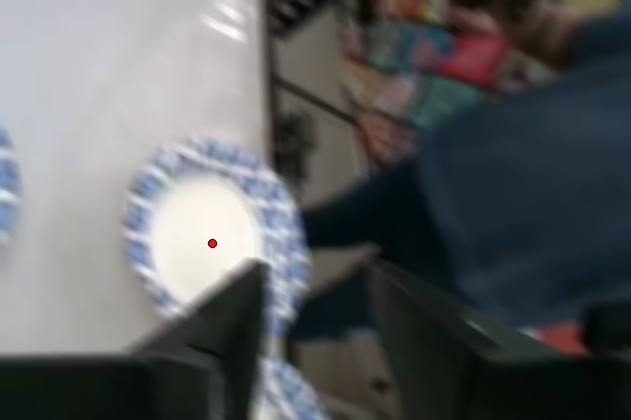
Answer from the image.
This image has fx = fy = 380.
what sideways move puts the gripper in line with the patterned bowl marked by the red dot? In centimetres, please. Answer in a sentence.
Lining my fingers up with the patterned bowl marked by the red dot takes a sideways move of 8 centimetres left.
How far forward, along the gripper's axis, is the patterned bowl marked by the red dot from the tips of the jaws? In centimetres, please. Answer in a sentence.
Moving straight along its axis, the tool tip reaches the level of the patterned bowl marked by the red dot after 22 centimetres.
